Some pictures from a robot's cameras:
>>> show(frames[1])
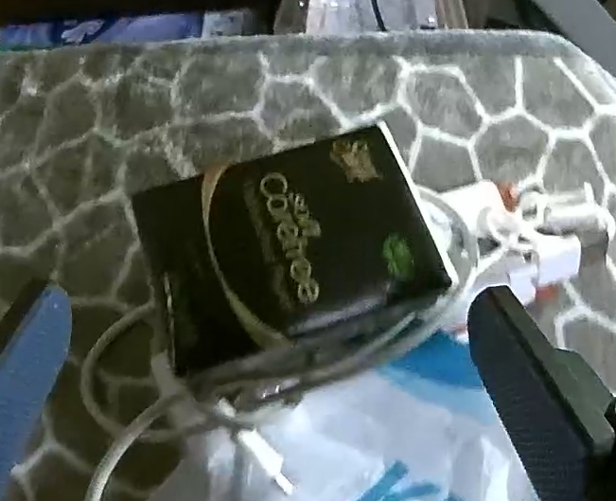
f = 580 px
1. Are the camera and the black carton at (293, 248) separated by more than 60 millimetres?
yes
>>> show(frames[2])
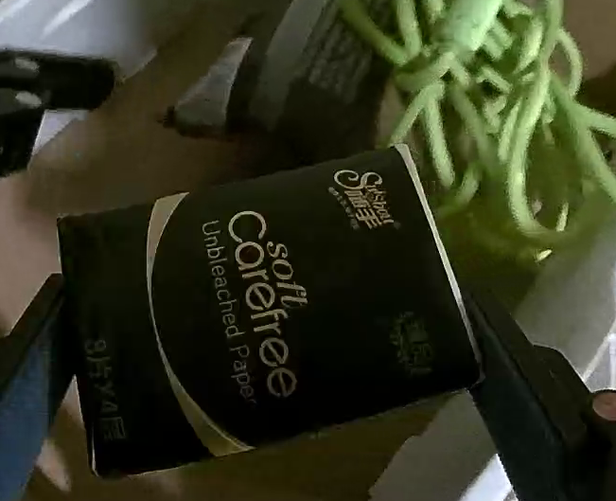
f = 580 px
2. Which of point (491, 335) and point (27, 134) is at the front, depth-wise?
Point (491, 335) is the nearer one.
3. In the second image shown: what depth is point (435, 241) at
It's about 107 millimetres away.
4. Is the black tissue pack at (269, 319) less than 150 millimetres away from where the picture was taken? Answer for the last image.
yes
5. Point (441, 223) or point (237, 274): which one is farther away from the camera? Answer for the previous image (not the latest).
The farther one is point (441, 223).
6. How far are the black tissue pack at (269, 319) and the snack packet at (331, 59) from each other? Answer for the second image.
Around 86 millimetres, point to point.
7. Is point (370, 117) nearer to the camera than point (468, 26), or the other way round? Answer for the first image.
The nearer one is point (370, 117).
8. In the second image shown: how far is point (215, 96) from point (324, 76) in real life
It comes to 33 millimetres.
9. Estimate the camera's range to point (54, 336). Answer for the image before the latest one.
Estimated at 101 millimetres.
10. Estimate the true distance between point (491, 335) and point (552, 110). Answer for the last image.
approx 83 millimetres
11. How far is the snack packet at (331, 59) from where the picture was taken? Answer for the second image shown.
Roughly 156 millimetres.
